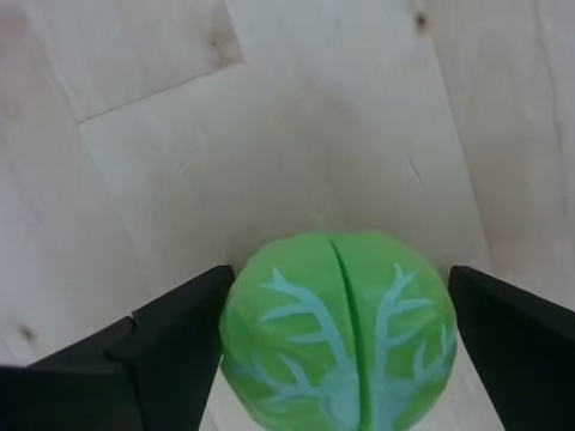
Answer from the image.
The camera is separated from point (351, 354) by 7.2 cm.
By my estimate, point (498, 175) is 10.2 cm from the camera.
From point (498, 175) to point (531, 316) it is 4.4 cm.
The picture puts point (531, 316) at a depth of 7.2 cm.
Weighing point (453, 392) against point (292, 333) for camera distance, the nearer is point (292, 333).
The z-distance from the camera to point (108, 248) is 10.9 cm.
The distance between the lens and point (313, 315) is 7.4 cm.
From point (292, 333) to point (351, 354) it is 1.2 cm.
